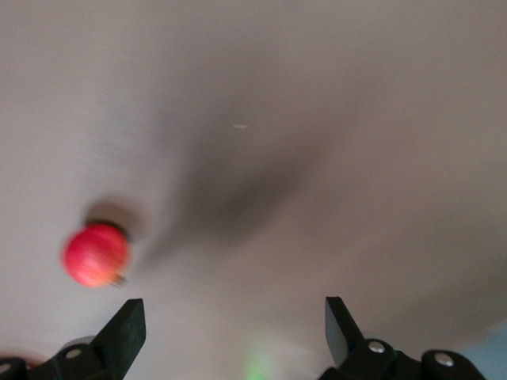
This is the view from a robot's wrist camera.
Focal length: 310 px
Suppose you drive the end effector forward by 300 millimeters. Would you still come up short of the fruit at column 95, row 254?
no

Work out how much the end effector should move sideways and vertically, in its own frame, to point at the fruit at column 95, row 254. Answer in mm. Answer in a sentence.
In the gripper's own frame, pointing the fingers straight at the fruit at column 95, row 254 calls for a shift of 178 millimeters to the left and 39 millimeters down.

